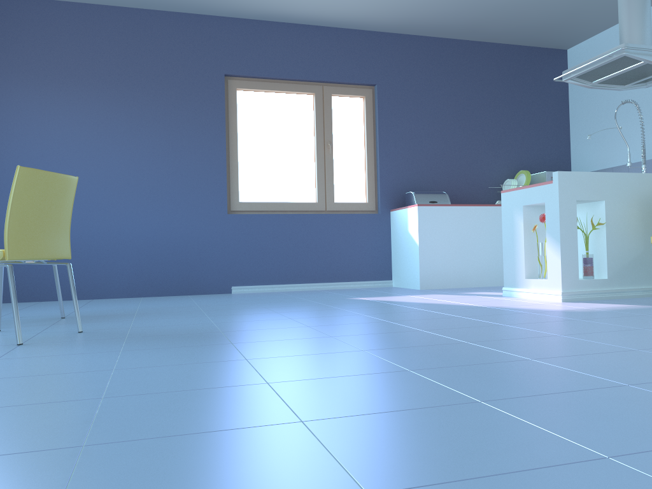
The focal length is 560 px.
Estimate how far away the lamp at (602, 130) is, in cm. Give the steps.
Endpoints: (586, 137), (617, 126)
True size ≈ 31.4 cm
Size in pixels = √((617 - 586)² + (137 - 126)²) = 33 px
Distance = focal length × true size / size in pixels = 560 × 31.4 / 33 = 532.8 cm
